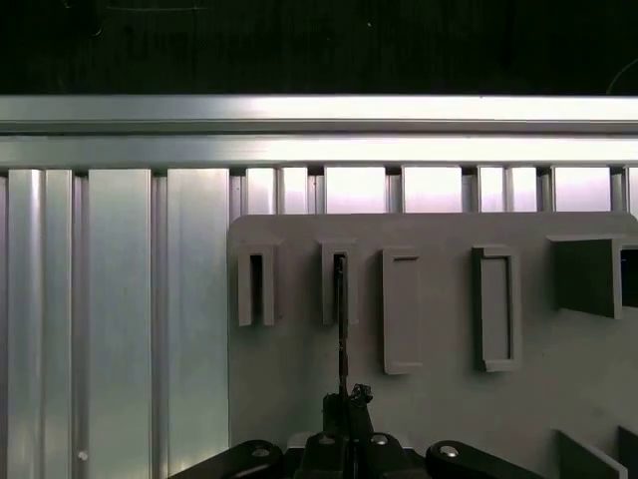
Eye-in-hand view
width (the grey holder block located at (496,268)):
0.020 m
the grey holder block located at (496,268) depth from viewpoint:
0.186 m
max dimension of the grey holder block located at (496,268):
0.058 m
